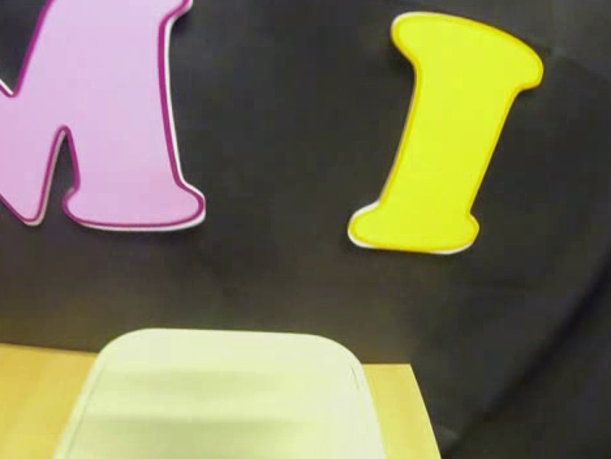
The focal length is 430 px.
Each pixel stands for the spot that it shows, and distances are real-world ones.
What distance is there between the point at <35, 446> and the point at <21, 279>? 267 mm or so.
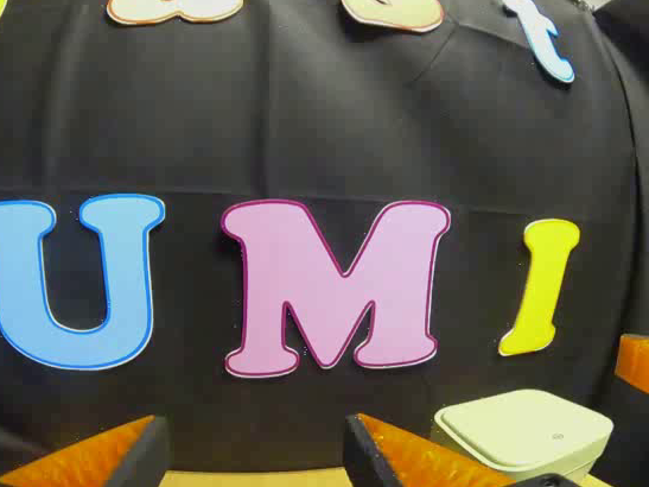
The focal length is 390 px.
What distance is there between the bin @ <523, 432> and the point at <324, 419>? 348 mm or so.
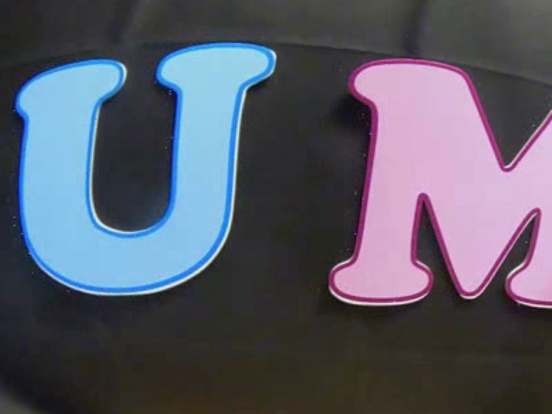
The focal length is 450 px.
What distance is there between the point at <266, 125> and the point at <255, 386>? 342 mm or so.
